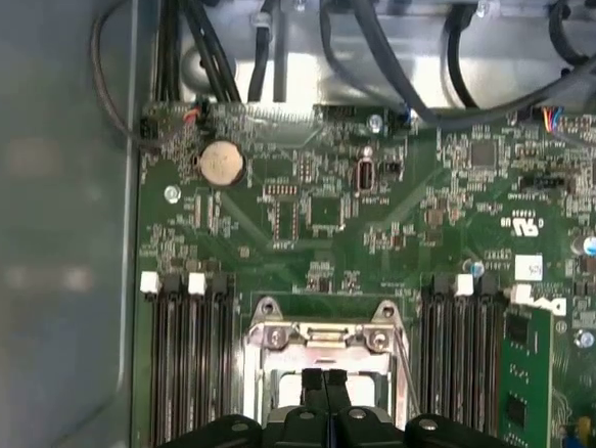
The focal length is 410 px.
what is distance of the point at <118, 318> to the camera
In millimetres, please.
179 mm
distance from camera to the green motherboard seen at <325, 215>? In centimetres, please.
19.0 cm
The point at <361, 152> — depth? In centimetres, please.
19.1 cm
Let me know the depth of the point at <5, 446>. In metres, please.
0.112 m
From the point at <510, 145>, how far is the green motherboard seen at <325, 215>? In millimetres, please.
94 mm
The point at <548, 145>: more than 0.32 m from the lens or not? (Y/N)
N
